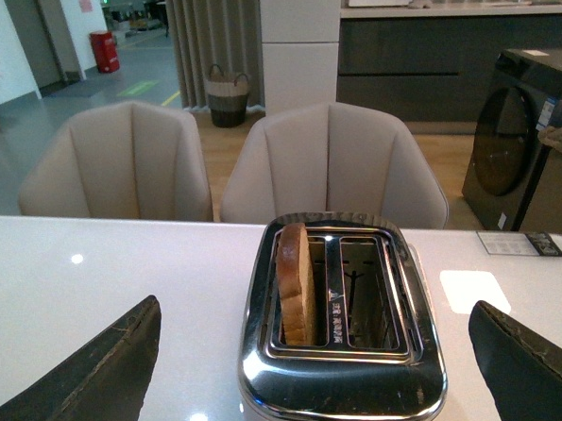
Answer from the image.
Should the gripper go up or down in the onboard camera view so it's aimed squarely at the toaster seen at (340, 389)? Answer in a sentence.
Shift down, then it points at the toaster seen at (340, 389).
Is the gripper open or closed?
It is open
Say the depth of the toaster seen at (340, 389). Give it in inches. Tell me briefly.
Depth: 10 inches.
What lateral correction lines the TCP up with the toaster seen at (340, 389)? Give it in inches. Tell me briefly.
Roughly 1 inch right for the toaster seen at (340, 389).
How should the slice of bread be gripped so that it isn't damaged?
Grip it gently by its flat sides so it doesn't get crushed or torn.
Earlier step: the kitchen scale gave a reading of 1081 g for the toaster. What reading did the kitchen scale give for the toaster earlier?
1081 g
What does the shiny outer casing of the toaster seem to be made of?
Polished metal
